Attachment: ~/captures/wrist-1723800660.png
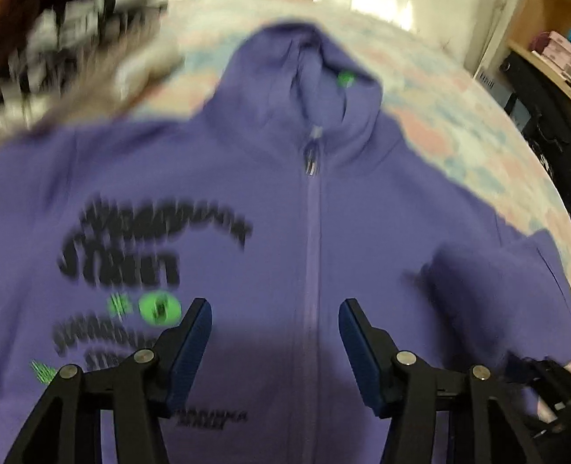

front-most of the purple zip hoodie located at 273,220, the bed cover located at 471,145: purple zip hoodie
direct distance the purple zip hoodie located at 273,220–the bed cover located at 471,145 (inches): 15
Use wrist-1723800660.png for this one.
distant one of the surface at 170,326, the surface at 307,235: surface at 307,235
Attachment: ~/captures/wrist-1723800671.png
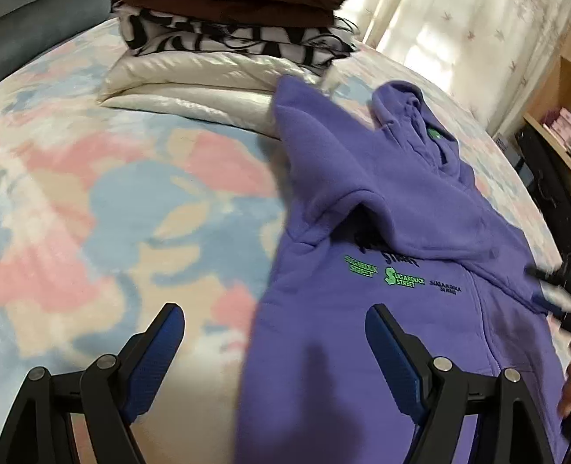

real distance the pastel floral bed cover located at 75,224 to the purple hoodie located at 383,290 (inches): 10
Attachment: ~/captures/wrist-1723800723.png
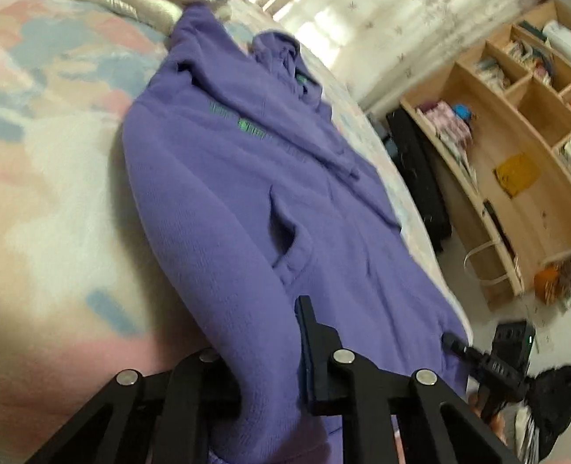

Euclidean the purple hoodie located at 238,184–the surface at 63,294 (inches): 6
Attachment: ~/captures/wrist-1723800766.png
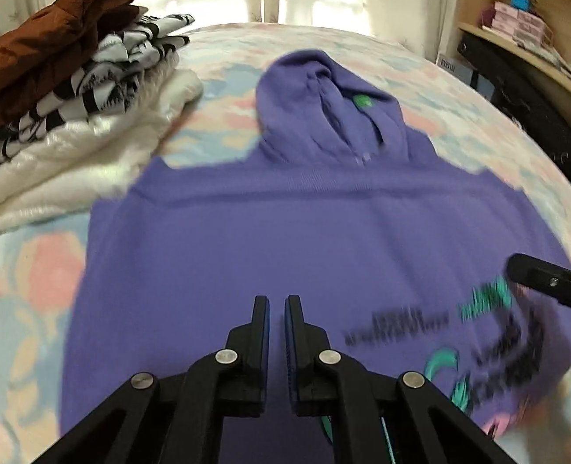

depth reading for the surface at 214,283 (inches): 7
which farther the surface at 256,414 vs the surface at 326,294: surface at 326,294
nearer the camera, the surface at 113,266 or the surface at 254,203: surface at 113,266
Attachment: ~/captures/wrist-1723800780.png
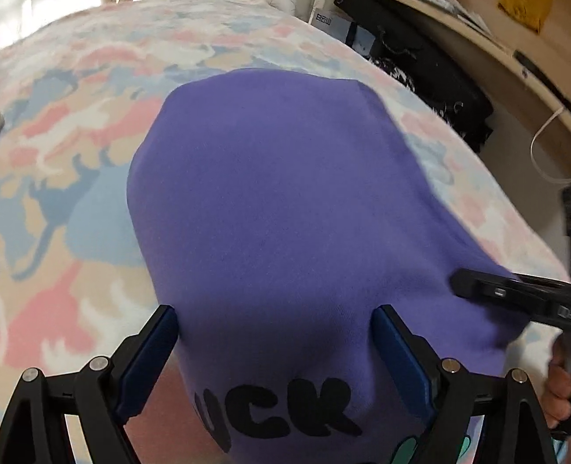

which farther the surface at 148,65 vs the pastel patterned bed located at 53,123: surface at 148,65
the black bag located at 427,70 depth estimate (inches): 28
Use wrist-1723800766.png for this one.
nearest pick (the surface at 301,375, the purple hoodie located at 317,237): surface at 301,375
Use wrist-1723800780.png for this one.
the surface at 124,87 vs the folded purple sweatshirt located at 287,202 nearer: folded purple sweatshirt located at 287,202
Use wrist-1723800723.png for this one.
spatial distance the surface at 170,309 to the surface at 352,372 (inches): 4
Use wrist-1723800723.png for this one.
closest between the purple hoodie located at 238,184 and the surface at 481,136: purple hoodie located at 238,184
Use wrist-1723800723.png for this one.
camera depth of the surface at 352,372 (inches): 3
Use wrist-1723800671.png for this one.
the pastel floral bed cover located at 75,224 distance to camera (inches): 6
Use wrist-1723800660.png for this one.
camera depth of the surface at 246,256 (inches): 7
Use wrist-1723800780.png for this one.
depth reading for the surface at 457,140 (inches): 18
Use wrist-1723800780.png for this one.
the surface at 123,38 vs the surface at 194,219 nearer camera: surface at 194,219
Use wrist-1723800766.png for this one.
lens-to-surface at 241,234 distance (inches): 7
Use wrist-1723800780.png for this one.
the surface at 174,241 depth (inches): 4
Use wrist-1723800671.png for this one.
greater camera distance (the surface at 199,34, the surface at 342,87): surface at 342,87
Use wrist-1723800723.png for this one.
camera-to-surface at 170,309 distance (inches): 5
